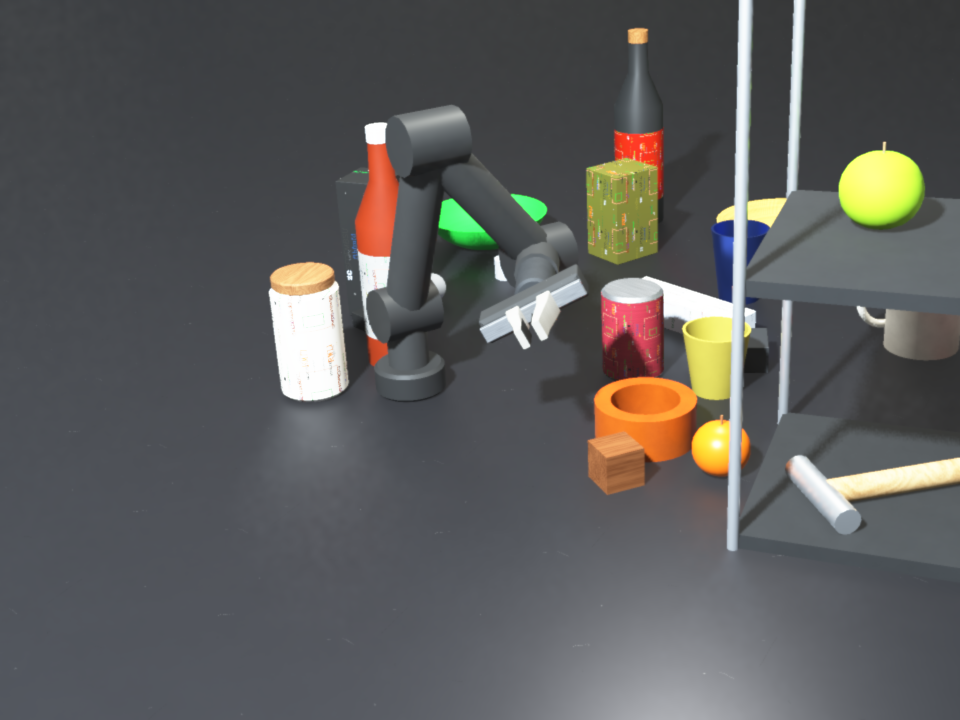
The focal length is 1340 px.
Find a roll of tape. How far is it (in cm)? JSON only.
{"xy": [649, 430], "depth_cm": 141.2}
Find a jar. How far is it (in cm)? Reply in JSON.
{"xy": [308, 332], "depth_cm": 156.6}
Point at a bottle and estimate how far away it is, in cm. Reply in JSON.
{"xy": [640, 114], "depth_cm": 205.5}
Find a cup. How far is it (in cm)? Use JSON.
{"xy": [711, 355], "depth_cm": 152.3}
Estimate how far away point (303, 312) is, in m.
1.556
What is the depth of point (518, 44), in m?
3.515
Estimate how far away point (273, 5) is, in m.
4.317
